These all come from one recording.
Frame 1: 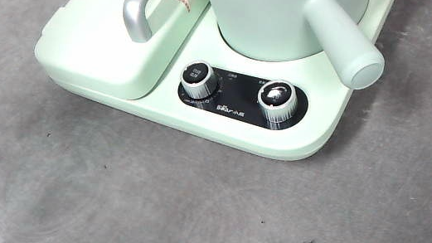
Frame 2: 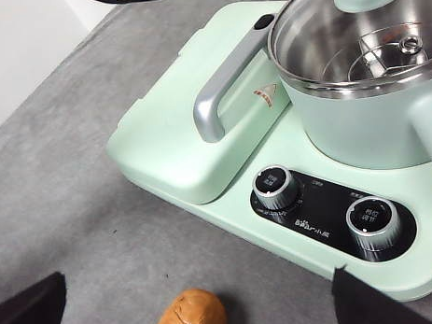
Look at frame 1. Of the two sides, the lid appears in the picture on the left.
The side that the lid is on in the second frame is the right.
